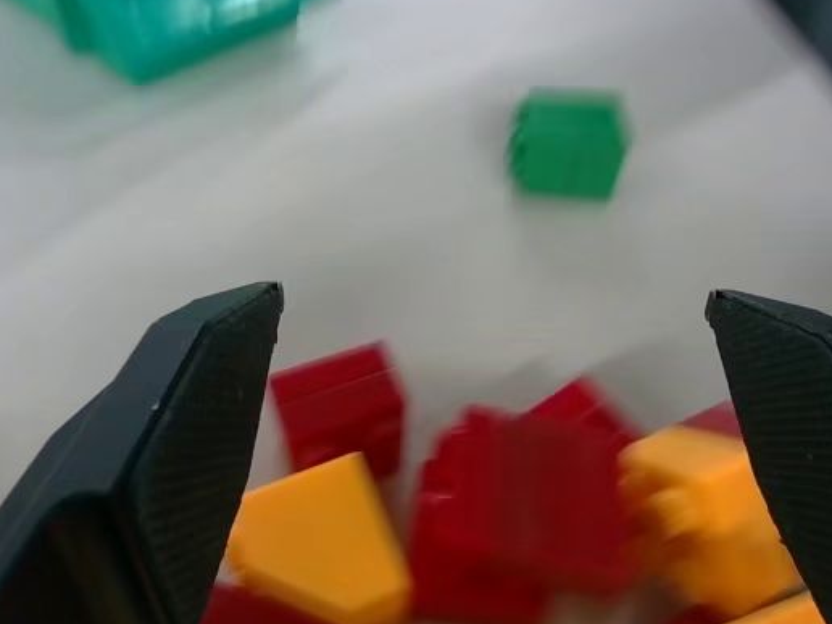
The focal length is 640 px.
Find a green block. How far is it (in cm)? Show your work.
Pixel: (568, 145)
Endpoints: (509, 138), (626, 148)
Apparent span = √((626 − 509)² + (148 − 138)²) = 117 px
Physical span ≈ 4.4 cm
Distance from the camera = focal length × physical span ÷ apparent span = 640 × 4.4 ÷ 117 = 24.1 cm
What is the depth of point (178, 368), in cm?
6.8
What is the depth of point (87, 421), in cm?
6.3
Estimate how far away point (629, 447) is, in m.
0.153
